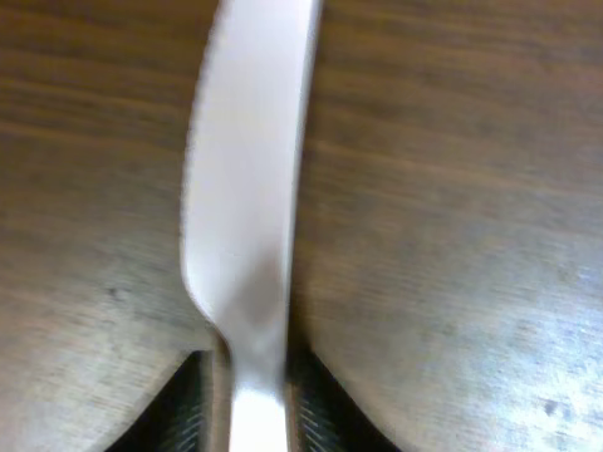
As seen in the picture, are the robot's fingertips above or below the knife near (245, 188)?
below
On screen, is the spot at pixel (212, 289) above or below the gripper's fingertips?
above
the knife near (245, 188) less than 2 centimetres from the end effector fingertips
no
